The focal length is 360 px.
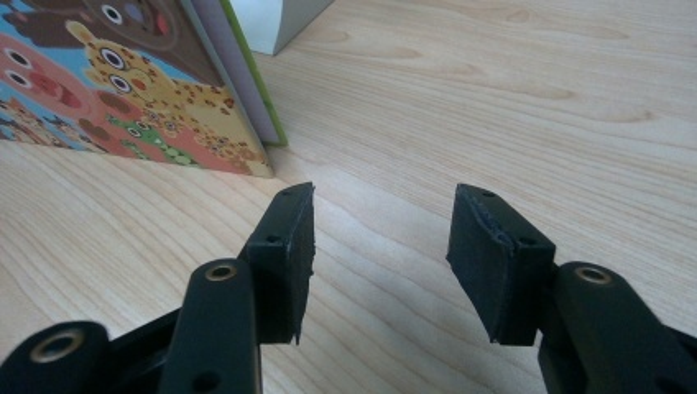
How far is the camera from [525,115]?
0.563ft

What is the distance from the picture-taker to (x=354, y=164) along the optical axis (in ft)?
0.55

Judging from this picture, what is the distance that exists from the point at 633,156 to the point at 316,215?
0.451 feet

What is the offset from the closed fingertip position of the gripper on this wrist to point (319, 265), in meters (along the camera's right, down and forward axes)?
(-0.020, 0.021, 0.030)

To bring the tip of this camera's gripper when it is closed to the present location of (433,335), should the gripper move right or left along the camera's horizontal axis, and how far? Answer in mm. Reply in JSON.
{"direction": "right", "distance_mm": 20}

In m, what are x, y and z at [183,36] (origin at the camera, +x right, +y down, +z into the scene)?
(-0.052, -0.051, 0.113)

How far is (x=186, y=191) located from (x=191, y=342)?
138 millimetres

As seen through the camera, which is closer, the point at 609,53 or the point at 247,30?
the point at 609,53

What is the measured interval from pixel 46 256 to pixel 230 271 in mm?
149

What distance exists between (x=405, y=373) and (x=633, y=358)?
80 mm

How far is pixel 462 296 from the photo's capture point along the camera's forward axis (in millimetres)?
128

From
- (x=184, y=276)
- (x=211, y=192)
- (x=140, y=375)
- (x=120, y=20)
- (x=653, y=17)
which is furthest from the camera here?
(x=653, y=17)

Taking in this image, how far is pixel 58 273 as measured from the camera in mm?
155

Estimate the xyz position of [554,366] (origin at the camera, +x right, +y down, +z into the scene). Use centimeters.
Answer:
(3.7, 3.1, 6.4)

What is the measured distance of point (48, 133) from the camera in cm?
19.3

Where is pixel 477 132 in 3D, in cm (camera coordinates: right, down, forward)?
(6.2, -3.1, 17.0)

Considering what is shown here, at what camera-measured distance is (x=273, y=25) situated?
0.23 m

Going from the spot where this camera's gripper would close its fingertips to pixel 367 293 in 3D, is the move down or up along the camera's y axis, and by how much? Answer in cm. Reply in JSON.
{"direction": "down", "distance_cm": 2.9}

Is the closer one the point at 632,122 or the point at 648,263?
the point at 648,263

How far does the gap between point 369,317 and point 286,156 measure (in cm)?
8.8

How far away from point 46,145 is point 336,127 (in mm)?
170

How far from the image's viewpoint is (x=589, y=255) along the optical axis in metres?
0.13

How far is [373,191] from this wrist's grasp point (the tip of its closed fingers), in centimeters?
4.7

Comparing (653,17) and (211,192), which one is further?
(653,17)

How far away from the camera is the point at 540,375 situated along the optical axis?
0.364ft

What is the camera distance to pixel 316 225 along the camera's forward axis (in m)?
0.15

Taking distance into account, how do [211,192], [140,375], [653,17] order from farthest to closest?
[653,17] > [211,192] > [140,375]
